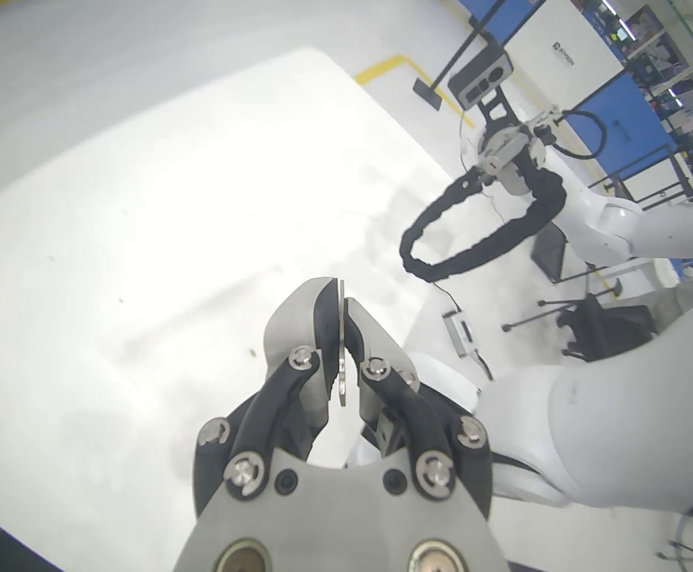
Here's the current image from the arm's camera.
closest to cam between the surface at (316, 140) and the surface at (514, 323)? Reply in plain English.
Comparing the surface at (316, 140) and the surface at (514, 323), the smaller distance from the camera belongs to the surface at (316, 140).
How much distance lies between the surface at (497, 351) and the surface at (401, 425), point to point? Roughly is fine. Reply in plain English.
In the real scene, the surface at (497, 351) and the surface at (401, 425) are separated by 195 cm, point to point.
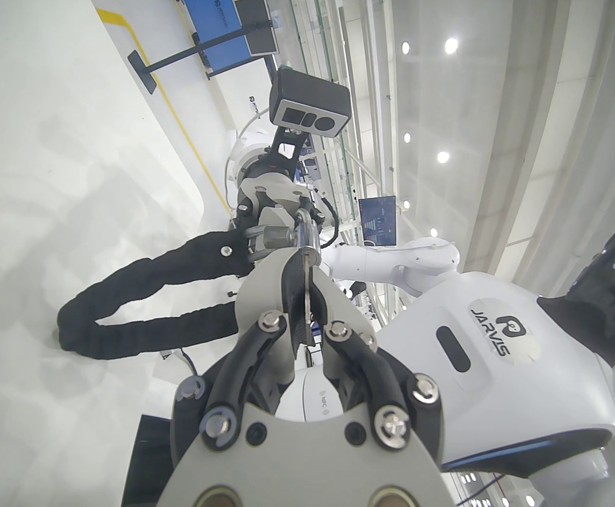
closest to cam between the flat metal key at pixel (307, 286) and the silver lock at pixel (278, 237)? Reply in plain English.
Comparing the flat metal key at pixel (307, 286) and the silver lock at pixel (278, 237), the smaller distance from the camera belongs to the flat metal key.
How much distance lies between the silver lock at pixel (278, 237) and the surface at (420, 164), point to point? Roughly is fine. Reply in plain English.
In the real scene, the silver lock at pixel (278, 237) and the surface at (420, 164) are separated by 577 cm, point to point.
